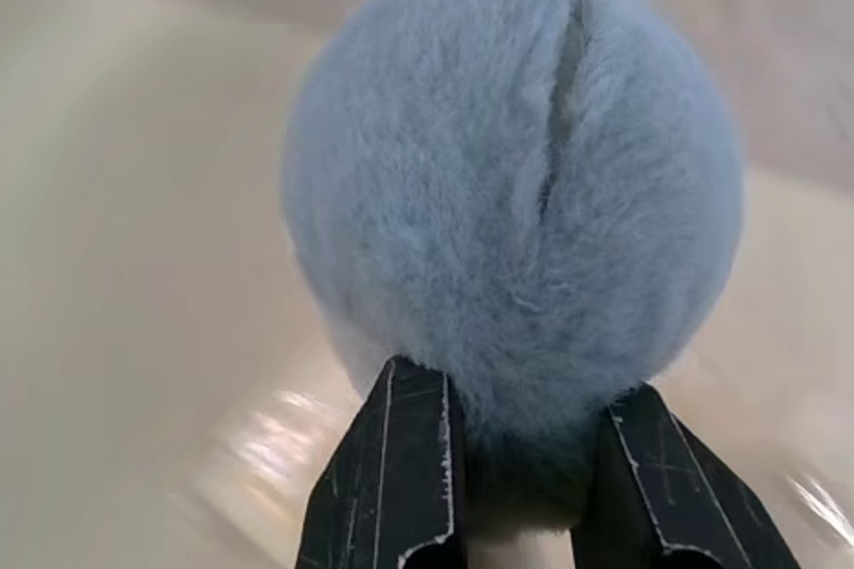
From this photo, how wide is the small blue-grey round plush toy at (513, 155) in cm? 5.4
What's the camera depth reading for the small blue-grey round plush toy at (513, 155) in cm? 7.6
